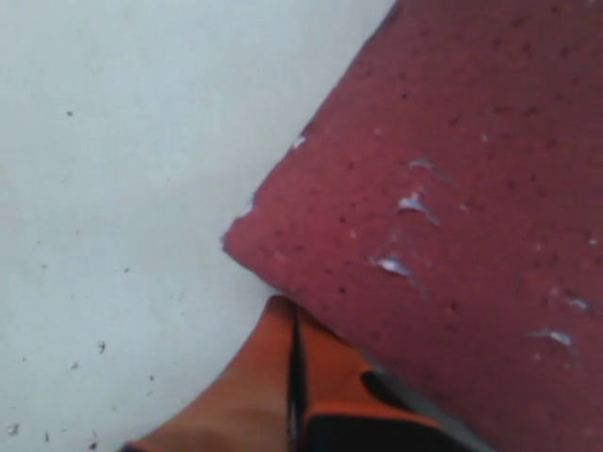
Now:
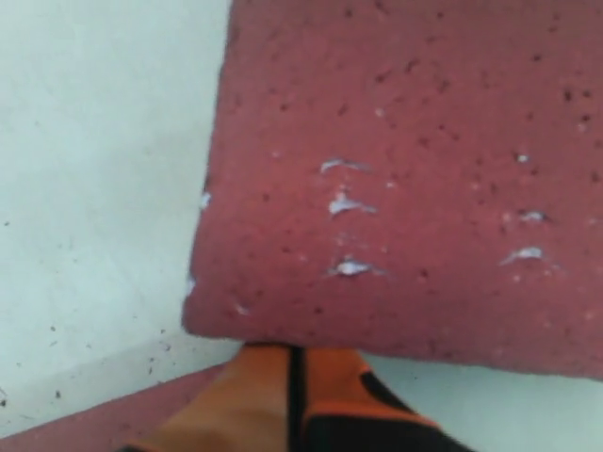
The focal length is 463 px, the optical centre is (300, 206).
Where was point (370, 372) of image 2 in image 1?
on the gripper
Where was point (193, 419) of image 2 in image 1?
on the gripper
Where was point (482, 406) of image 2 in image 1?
out of view
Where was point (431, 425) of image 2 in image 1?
on the gripper
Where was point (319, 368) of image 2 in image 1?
on the gripper
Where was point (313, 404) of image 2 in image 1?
on the gripper
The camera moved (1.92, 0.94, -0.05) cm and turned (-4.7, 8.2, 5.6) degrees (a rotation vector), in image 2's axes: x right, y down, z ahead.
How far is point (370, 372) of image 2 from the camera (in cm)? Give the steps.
Same point in image 1: it moves with the camera, so can't triangulate
Depth ≈ 8.1 cm
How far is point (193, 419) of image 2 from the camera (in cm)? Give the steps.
Same point in image 1: it moves with the camera, so can't triangulate
Depth ≈ 6.5 cm
